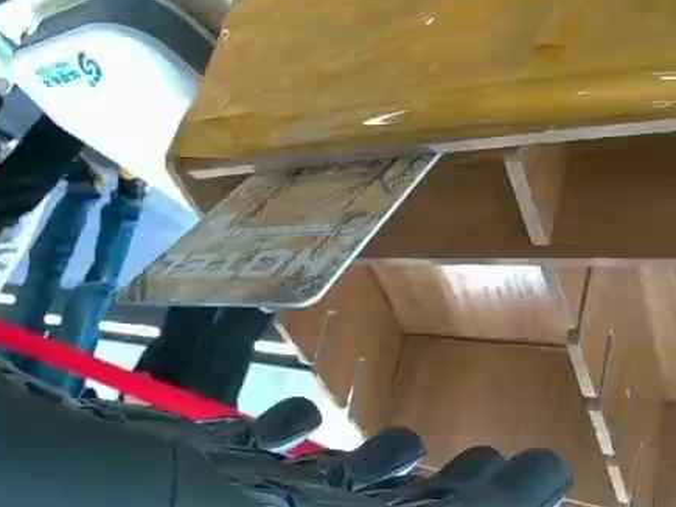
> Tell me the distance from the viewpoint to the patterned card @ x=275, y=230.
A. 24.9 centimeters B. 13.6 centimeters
B
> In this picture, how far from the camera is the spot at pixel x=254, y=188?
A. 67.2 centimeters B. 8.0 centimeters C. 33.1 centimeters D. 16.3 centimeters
D
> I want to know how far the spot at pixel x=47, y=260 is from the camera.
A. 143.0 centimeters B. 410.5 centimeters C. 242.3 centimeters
C
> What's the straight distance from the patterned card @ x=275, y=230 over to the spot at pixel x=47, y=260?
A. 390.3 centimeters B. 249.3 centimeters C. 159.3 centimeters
B
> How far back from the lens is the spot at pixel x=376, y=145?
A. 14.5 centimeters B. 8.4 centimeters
A
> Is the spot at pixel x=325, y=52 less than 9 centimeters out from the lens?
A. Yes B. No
B
